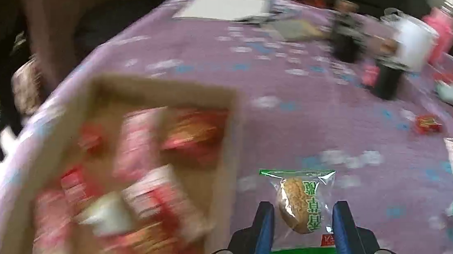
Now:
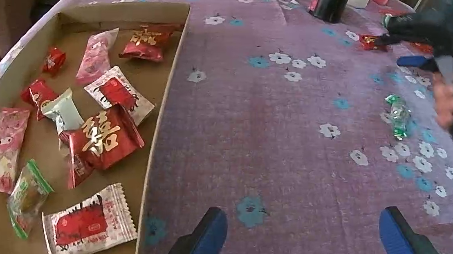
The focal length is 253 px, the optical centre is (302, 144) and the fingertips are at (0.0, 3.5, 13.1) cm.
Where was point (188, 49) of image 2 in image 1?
[238, 142]
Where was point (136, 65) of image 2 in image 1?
[183, 161]
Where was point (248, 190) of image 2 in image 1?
out of view
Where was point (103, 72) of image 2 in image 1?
[148, 171]
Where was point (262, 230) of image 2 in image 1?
out of view
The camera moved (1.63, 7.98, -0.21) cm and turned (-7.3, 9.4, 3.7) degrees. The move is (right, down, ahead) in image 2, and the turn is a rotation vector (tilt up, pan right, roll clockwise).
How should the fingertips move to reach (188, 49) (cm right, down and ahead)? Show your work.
Match in image 1: (238, 142)
Lens distortion: too large to triangulate
Depth ≈ 25.0 cm
Right of the camera ≈ -12.9 cm
Down from the camera ≈ -10.7 cm
From the fingertips = (right, down, depth) - fingertips = (-12.9, -10.7, 25.0) - (0.0, 3.5, 13.1) = (-12.9, -14.2, 11.9) cm
Between the fingers? no
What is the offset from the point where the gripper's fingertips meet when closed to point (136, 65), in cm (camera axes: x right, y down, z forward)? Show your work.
Match in image 1: (183, 161)
Lens distortion: too large to triangulate
Depth ≈ 20.7 cm
Right of the camera ≈ -16.9 cm
Down from the camera ≈ -8.0 cm
From the fingertips = (right, down, depth) - fingertips = (-16.9, -8.0, 20.7) - (0.0, 3.5, 13.1) = (-16.9, -11.5, 7.6) cm
Between the fingers? no
